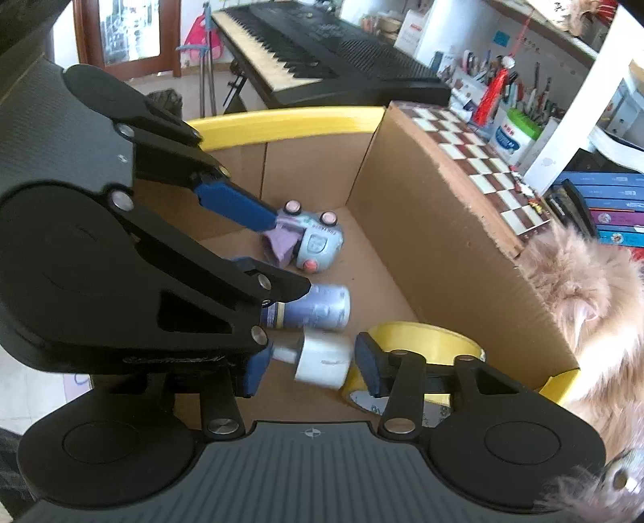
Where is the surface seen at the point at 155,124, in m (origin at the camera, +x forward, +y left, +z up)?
(0.110, 0.069, 0.064)

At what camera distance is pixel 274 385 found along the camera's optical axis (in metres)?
0.200

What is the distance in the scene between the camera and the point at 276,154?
0.207m

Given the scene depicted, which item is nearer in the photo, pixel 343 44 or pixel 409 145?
pixel 409 145

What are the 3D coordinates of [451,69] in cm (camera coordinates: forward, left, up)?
(55.2, -33.7, 47.8)

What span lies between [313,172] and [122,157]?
0.178 m

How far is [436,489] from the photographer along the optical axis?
38mm

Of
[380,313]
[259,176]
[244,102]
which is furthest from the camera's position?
[244,102]

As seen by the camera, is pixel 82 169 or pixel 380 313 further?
pixel 380 313

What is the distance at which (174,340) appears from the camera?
0.064 m

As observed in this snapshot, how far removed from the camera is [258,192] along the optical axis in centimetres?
23.5

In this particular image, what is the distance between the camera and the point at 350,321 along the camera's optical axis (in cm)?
23.6

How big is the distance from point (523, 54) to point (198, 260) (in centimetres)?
84.6

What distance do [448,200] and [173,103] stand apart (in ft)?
4.368

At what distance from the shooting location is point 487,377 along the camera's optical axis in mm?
72

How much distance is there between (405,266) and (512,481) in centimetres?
21.5

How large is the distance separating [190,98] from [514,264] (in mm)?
2114

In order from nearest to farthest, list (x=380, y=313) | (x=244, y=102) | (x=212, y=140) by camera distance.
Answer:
(x=212, y=140) → (x=380, y=313) → (x=244, y=102)

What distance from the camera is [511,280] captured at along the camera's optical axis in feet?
0.495

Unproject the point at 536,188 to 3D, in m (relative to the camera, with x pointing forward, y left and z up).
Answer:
(0.351, -0.342, 0.120)

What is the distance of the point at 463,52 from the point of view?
1.759 feet

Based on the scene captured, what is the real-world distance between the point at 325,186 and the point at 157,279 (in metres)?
0.216
